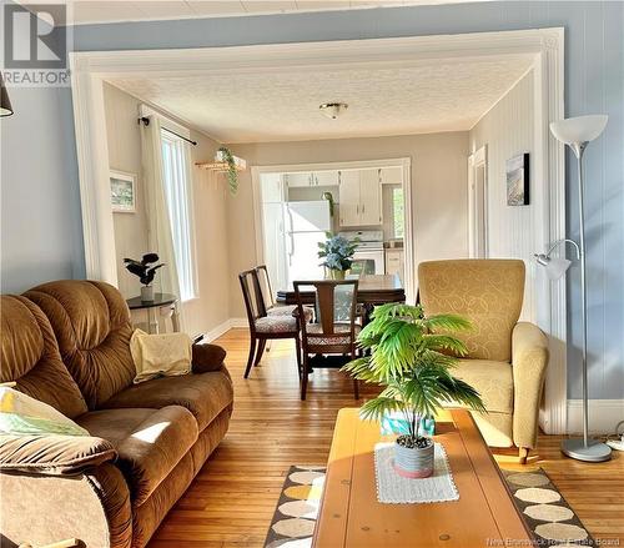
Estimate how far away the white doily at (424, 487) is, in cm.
170.9
